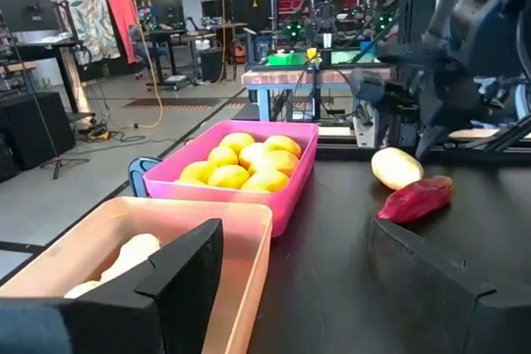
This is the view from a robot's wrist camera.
Operator: Shifting the yellow lemon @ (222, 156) which way, right or left in the camera view, would widen the horizontal gap between it and the dark red chili pepper @ (423, 196)?
Robot: left
Operator: If I want to set a napkin beside the dark red chili pepper @ (423, 196) on the side away from the yellow lemon, which side of the dark red chili pepper @ (423, 196) is that in the image, right or left?
Robot: right
